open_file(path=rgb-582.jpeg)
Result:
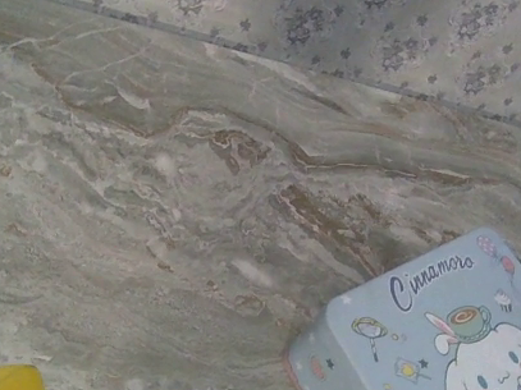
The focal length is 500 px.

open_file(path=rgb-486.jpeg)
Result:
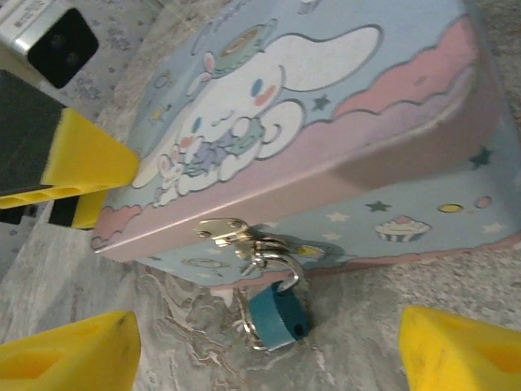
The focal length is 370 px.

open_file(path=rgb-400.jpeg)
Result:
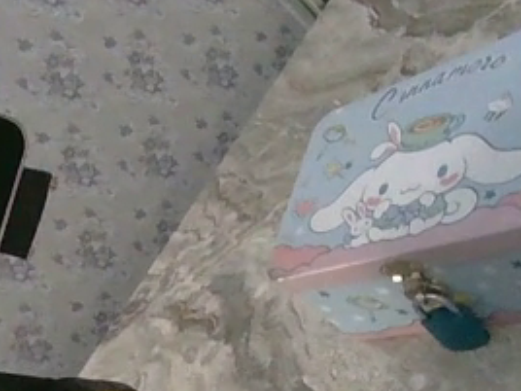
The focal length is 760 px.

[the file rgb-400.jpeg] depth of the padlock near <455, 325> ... 0.403 meters
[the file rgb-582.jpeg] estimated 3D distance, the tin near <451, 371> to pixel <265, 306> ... 0.131 meters
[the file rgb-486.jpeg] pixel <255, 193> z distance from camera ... 0.105 meters
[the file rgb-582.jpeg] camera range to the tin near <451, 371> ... 0.283 meters
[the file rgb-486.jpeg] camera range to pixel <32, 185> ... 0.148 meters
